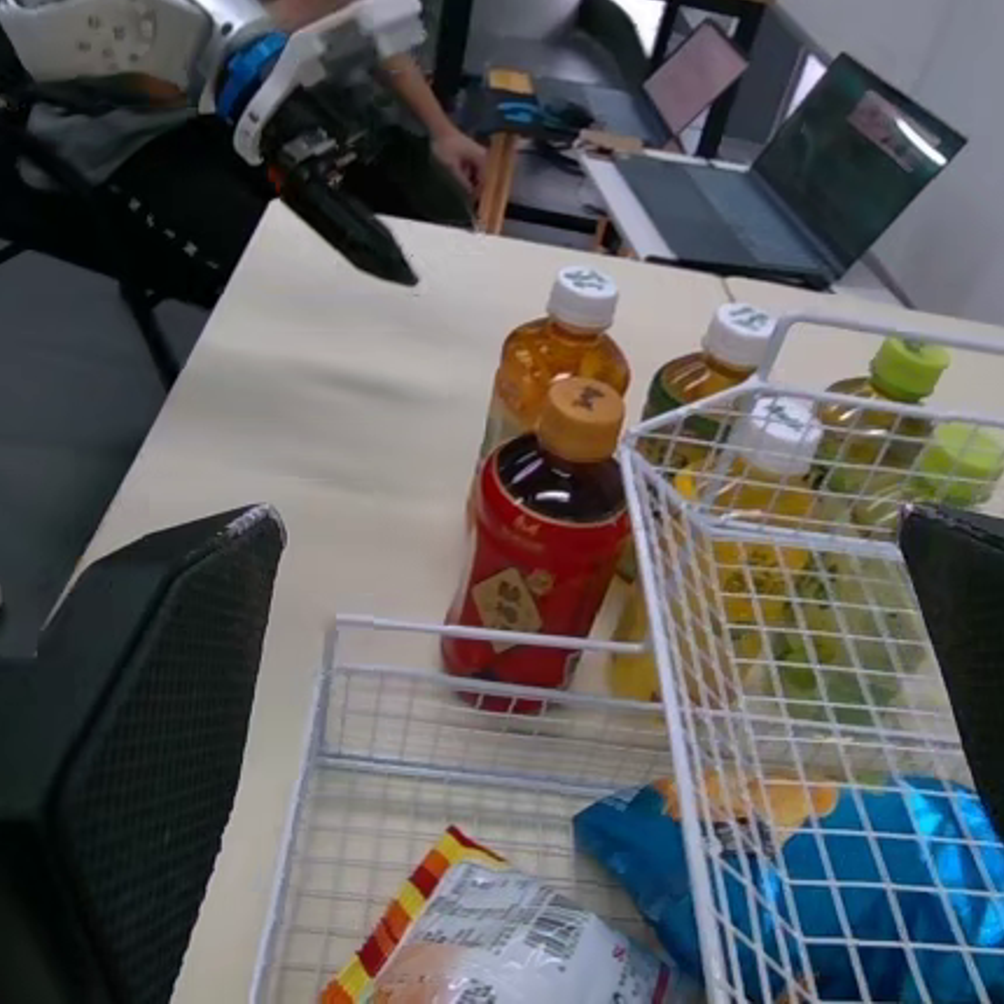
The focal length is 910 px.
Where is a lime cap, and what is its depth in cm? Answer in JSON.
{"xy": [909, 367], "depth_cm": 40.9}
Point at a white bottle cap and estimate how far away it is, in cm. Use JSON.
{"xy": [582, 297], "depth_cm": 40.5}
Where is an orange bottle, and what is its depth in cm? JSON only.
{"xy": [566, 344], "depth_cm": 41.1}
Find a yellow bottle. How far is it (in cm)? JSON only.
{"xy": [753, 479], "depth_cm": 33.1}
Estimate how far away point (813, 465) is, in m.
0.356
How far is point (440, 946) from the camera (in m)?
0.281
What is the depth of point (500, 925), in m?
0.284
